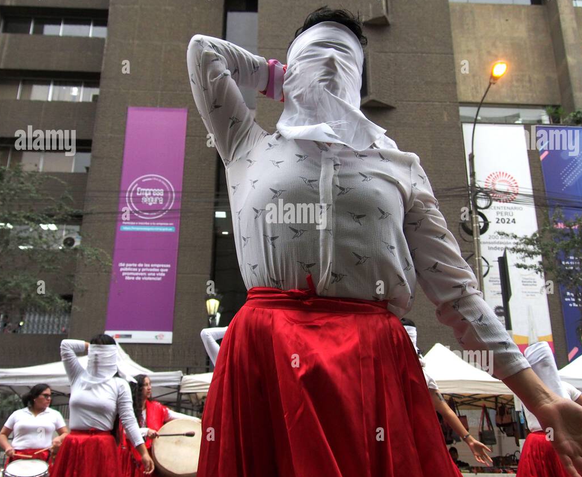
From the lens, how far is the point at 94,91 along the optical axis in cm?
2191

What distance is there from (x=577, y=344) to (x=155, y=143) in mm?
15738

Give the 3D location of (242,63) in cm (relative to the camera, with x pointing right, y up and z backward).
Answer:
(-15, 54, -168)

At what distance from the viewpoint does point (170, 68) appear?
67.9 ft

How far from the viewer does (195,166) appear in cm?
1956

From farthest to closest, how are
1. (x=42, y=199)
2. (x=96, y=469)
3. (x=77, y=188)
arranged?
(x=77, y=188), (x=42, y=199), (x=96, y=469)

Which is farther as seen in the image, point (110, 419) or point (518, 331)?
point (518, 331)

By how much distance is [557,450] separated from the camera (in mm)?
1247

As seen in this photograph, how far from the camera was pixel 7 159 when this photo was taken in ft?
70.0

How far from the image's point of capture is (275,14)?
66.4 feet

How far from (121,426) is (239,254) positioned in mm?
4603

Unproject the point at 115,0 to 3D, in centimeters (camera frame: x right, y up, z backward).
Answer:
(-681, 922, -2137)

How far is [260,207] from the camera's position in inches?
56.9

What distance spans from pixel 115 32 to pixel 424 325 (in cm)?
1569

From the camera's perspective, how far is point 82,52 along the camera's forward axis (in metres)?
21.8

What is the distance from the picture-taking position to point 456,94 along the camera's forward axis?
20.0 metres

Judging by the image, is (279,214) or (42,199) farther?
(42,199)

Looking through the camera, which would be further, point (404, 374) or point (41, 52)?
point (41, 52)

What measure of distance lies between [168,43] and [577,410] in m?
21.9

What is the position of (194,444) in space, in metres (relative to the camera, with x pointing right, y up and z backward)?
(-1.04, -2.21, -5.89)

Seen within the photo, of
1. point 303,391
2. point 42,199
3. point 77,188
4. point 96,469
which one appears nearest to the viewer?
point 303,391

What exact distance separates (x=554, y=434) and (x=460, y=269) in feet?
1.52

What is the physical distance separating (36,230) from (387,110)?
12.3m
